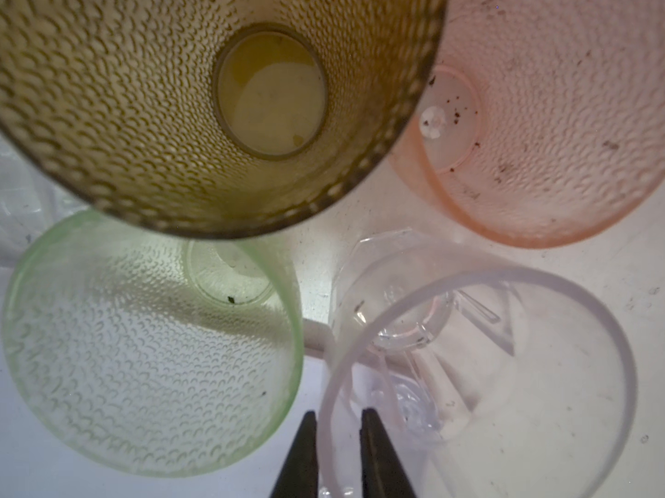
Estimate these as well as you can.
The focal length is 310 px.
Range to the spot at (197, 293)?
It's 15.7cm away.
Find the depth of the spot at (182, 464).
It's about 9.1cm away.
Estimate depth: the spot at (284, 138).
I'd say 14.3cm.
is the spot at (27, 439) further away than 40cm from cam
no
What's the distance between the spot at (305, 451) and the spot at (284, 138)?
The distance is about 11.7cm.
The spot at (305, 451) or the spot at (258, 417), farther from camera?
The spot at (258, 417) is more distant.
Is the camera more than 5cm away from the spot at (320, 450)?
yes
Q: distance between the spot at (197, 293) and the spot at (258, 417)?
It's about 8.2cm.
